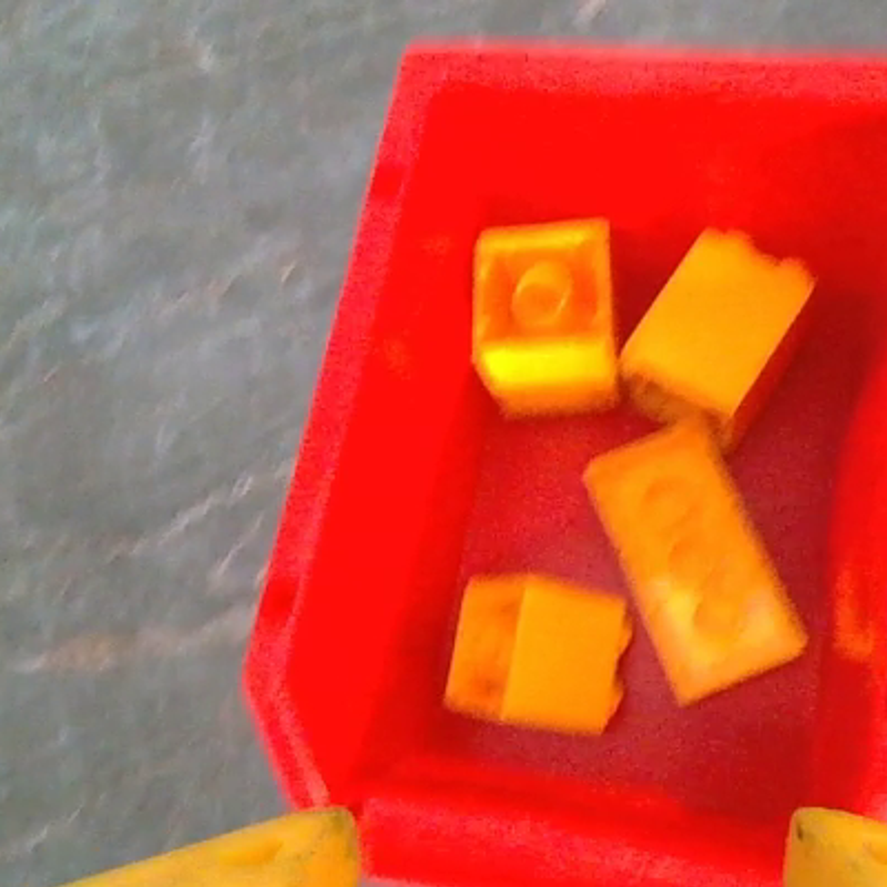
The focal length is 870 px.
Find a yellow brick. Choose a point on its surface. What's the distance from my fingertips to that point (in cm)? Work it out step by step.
Where the fingertips would meet: pixel (573, 851), depth ≈ 9.3 cm
Yellow brick: pixel (721, 619), depth ≈ 20.7 cm
Forward = object depth - fingertip depth = 20.7 - 9.3 = 11.4 cm
Right of the fingertips ≈ 3.6 cm
Down from the fingertips ≈ -1.3 cm
Straight-line distance = sqrt(forward^2 + right^2 + down^2) = sqrt(11.4^2 + 3.6^2 + (-1.3)^2) = 12.0 cm
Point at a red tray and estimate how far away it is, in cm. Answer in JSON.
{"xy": [641, 830], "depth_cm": 18.6}
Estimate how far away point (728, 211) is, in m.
0.21
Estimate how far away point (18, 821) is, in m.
0.24
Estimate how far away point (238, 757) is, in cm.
23.8
